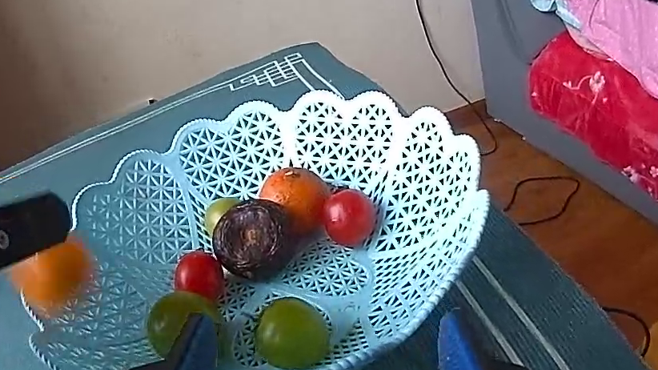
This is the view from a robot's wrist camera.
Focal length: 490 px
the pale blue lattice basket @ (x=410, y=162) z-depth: 25.4 centimetres
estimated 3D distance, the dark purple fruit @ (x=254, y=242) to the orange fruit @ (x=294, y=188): 3.7 centimetres
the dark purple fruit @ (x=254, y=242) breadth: 4.0 centimetres
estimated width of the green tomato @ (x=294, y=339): 2.9 centimetres
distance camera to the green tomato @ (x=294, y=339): 18.6 centimetres
